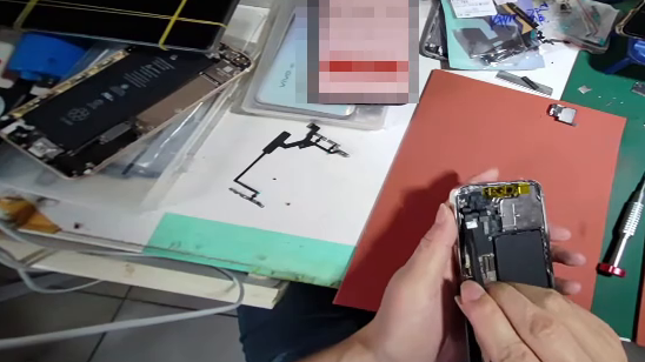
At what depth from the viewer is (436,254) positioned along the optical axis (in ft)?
0.759

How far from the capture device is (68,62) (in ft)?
1.033

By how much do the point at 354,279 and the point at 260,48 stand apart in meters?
0.245

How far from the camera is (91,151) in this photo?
0.307 m

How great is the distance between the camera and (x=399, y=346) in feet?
0.750

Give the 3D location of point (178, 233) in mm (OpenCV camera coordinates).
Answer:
(-97, 46, 328)

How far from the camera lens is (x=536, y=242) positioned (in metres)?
0.254

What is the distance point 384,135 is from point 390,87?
2.11 inches

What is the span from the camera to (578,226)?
0.908ft

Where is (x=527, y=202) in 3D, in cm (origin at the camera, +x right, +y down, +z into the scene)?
(14.5, 2.4, 25.0)

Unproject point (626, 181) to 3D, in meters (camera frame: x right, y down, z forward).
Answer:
(0.264, 0.007, 0.279)

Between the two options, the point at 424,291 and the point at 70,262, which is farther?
the point at 70,262

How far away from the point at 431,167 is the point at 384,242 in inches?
3.34

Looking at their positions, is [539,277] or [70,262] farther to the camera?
[70,262]

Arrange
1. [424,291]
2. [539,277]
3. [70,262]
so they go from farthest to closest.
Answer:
[70,262], [539,277], [424,291]

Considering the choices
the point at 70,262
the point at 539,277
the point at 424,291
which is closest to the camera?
the point at 424,291

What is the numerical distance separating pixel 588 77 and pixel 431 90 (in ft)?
0.518

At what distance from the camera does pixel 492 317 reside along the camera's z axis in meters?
0.198

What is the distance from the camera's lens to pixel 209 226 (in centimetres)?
32.5

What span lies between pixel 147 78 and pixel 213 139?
7.3 centimetres

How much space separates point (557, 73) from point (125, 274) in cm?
42.7

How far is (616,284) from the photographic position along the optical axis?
0.277m
